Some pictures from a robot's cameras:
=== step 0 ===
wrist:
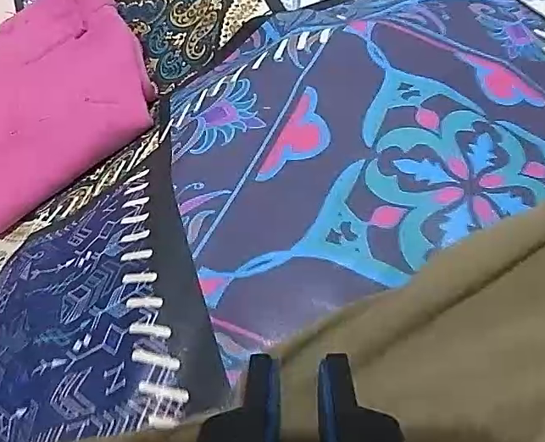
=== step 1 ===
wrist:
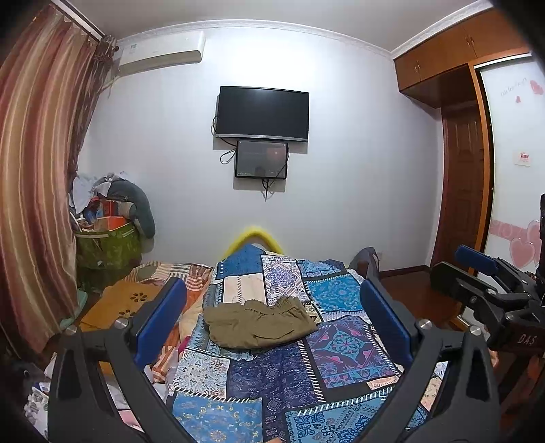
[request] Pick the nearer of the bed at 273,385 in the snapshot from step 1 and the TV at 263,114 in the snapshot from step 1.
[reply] bed
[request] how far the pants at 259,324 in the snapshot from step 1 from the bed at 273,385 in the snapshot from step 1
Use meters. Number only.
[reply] 0.224
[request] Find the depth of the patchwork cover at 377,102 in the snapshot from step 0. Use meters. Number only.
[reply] 0.187
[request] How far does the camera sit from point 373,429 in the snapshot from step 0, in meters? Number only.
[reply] 0.089
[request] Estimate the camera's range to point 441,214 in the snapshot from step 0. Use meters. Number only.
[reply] 0.161
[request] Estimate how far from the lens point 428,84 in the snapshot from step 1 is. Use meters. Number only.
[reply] 1.285
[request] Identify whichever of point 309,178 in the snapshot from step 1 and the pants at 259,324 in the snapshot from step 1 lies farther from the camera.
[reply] point 309,178 in the snapshot from step 1
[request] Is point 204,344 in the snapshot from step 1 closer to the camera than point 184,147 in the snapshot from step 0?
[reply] No
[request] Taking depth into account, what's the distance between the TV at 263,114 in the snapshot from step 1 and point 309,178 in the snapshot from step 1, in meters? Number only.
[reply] 0.647
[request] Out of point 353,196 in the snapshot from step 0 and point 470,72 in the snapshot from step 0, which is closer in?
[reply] point 353,196 in the snapshot from step 0
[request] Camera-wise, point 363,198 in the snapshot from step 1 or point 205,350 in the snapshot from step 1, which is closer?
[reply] point 205,350 in the snapshot from step 1
